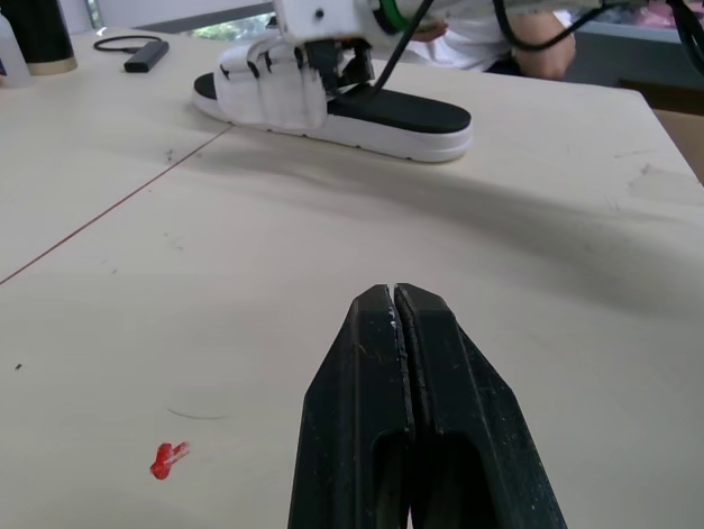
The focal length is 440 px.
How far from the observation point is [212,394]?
162mm

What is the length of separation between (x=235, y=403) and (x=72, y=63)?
493 mm

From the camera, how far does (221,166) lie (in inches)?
12.22

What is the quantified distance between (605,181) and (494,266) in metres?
0.171

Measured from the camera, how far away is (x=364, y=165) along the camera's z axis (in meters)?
0.327

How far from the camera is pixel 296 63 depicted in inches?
12.16

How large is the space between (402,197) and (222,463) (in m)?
0.202

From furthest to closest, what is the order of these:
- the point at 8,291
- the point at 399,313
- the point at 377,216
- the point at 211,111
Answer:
1. the point at 211,111
2. the point at 377,216
3. the point at 8,291
4. the point at 399,313

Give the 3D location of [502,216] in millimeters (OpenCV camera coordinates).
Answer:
(97, -31, 285)

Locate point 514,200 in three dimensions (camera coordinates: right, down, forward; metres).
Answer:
(0.112, -0.044, 0.303)

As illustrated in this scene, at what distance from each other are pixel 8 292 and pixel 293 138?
222 millimetres

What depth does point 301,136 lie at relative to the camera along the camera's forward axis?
0.358m

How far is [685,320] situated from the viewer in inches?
8.41

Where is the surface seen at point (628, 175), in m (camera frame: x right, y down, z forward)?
(0.223, -0.071, 0.350)

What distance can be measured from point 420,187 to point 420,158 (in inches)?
1.64

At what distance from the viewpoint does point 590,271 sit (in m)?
0.243

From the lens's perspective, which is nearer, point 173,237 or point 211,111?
point 173,237

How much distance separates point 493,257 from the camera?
0.246 meters

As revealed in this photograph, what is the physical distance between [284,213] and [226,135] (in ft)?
0.419

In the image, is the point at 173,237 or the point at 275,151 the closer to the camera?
the point at 173,237

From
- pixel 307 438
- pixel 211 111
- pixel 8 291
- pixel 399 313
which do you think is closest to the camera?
pixel 307 438

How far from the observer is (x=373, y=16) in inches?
10.59
